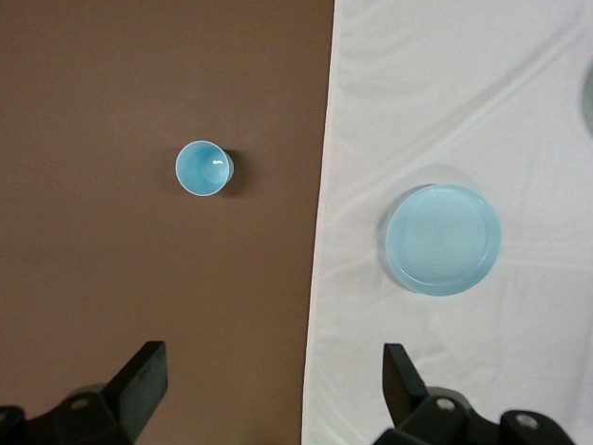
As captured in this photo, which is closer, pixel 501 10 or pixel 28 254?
pixel 501 10

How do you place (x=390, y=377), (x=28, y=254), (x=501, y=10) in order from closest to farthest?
(x=390, y=377), (x=501, y=10), (x=28, y=254)

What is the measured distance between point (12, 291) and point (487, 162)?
82.4 centimetres

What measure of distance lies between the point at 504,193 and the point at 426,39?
0.891 feet

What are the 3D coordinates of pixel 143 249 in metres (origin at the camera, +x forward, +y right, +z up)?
(0.616, -0.256, -0.045)

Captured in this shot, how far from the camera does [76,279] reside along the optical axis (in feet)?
2.053

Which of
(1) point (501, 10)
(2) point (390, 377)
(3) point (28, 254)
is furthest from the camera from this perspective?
(3) point (28, 254)

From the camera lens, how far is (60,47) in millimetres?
571

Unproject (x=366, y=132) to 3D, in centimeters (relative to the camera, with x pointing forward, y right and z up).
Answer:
(58.1, 11.0, 14.2)

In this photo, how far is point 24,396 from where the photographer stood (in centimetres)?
66.0

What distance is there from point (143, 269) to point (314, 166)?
335mm

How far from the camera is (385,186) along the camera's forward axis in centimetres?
59.2

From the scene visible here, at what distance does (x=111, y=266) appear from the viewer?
62.2 centimetres

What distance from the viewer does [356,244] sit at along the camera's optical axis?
1.989 feet

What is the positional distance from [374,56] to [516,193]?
1.032 ft

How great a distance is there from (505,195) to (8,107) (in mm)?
810

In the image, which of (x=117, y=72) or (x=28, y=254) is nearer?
(x=117, y=72)

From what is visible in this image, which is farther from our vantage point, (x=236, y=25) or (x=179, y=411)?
(x=179, y=411)

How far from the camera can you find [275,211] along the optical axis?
0.603 m

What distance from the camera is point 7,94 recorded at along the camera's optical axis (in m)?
0.584

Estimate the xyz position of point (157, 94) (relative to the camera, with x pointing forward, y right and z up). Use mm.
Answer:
(579, -219, 202)

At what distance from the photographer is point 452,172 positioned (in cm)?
58.7

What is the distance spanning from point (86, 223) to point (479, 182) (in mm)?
649
